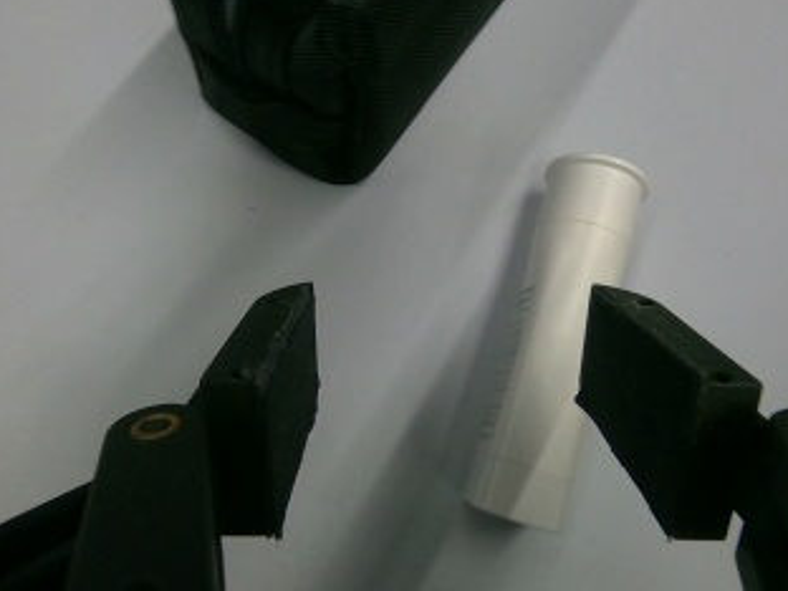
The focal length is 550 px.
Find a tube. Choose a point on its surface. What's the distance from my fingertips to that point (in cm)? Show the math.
Where the fingertips would meet: pixel (451, 324), depth ≈ 11.4 cm
Tube: pixel (556, 352), depth ≈ 12.8 cm
Forward = object depth - fingertip depth = 12.8 - 11.4 = 1.4 cm
Right of the fingertips ≈ 2.6 cm
Down from the fingertips ≈ 0.7 cm
Straight-line distance = √(forward² + right² + down²) = √(1.4² + 2.6² + 0.7²) = 3.0 cm
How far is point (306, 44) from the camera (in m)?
0.105
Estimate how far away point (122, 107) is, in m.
0.156
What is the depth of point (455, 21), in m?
0.134
